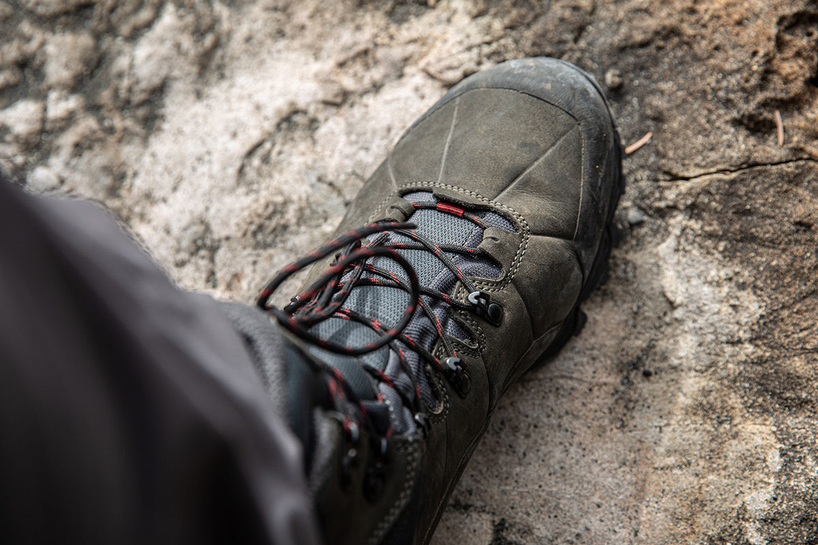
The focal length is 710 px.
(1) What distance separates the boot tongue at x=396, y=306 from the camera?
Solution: 12.5 in
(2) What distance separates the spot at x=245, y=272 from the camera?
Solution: 16.3 in
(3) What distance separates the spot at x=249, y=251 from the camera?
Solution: 16.4 in
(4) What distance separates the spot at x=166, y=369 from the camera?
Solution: 7.5 in
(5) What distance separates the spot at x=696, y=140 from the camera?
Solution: 15.1 in
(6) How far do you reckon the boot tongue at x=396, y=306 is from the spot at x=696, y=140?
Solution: 7.7 in
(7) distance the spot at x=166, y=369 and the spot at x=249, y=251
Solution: 9.2 in
